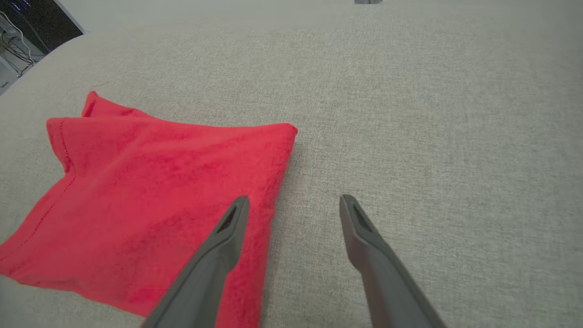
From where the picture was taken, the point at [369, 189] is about 6.1 inches away.
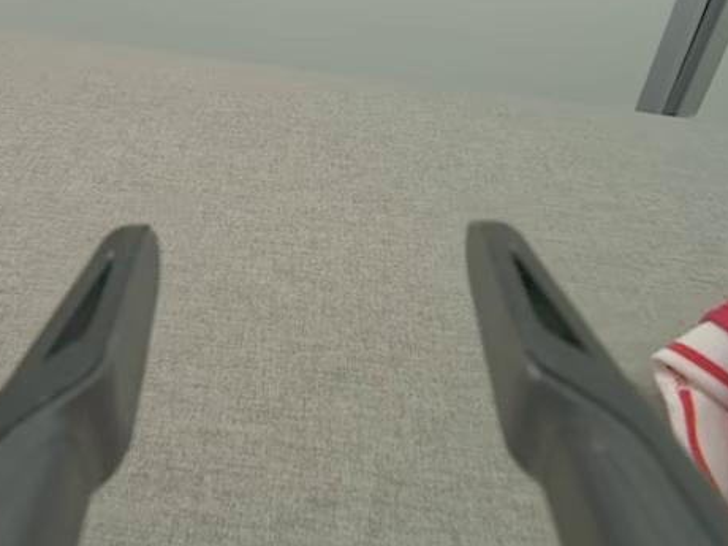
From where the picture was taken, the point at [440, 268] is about 11.9 inches away.
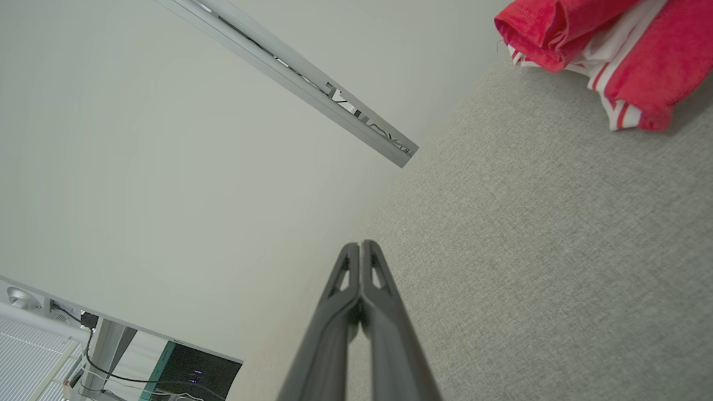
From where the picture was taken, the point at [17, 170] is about 25.2 inches away.
